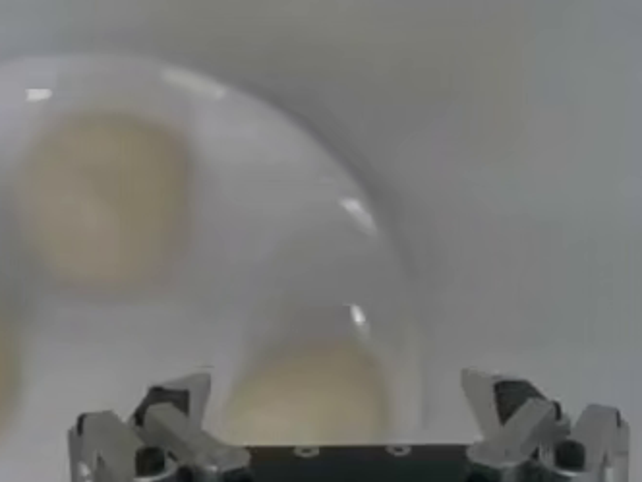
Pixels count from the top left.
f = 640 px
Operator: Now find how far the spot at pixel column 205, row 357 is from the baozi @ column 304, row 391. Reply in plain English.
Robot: The baozi @ column 304, row 391 and the spot at pixel column 205, row 357 sit about 2.2 inches from each other.
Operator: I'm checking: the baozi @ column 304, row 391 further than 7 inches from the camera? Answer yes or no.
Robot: yes
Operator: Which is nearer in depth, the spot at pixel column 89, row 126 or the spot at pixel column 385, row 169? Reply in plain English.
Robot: Of the spot at pixel column 385, row 169 and the spot at pixel column 89, row 126, the one nearer the lens is the spot at pixel column 89, row 126.
